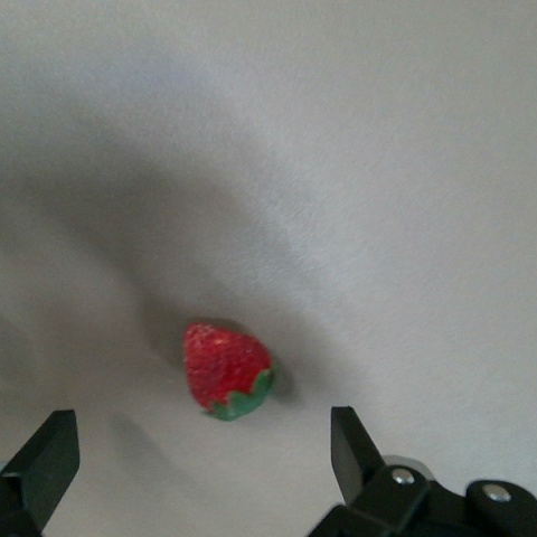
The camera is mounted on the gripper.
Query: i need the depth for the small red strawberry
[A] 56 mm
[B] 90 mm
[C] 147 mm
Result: C
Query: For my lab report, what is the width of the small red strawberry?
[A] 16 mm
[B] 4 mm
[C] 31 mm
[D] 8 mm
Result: C
